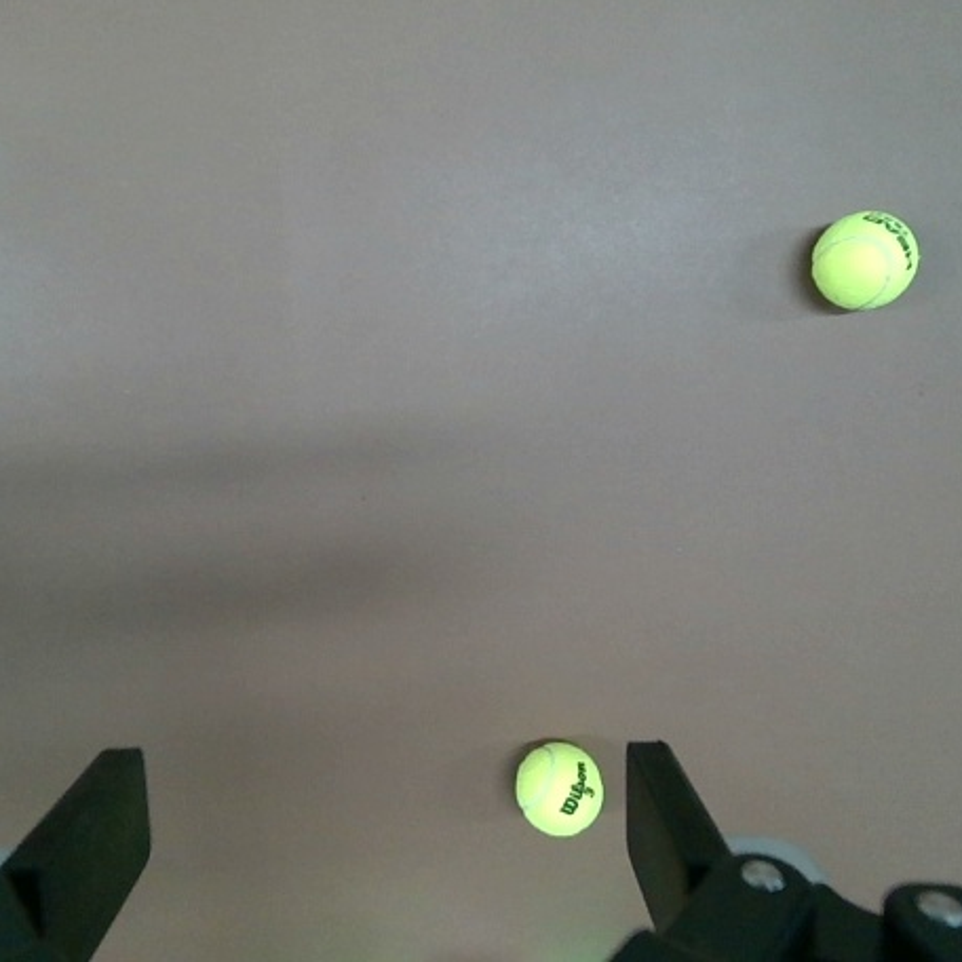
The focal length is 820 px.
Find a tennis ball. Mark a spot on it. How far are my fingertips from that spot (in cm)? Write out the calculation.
Where the fingertips would meet: at (388, 756), depth ~ 16.4 cm
Tennis ball: at (866, 256), depth ~ 53.8 cm
Ahead = object depth - fingertip depth = 53.8 - 16.4 = 37.4 cm
Right of the fingertips ~ 29.2 cm
Down from the fingertips ~ -19.4 cm
Distance = sqrt(ahead**2 + right**2 + down**2) = sqrt(37.4**2 + 29.2**2 + (-19.4)**2) = 51.3 cm
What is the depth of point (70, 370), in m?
0.62
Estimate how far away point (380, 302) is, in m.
0.61
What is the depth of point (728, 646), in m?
0.65
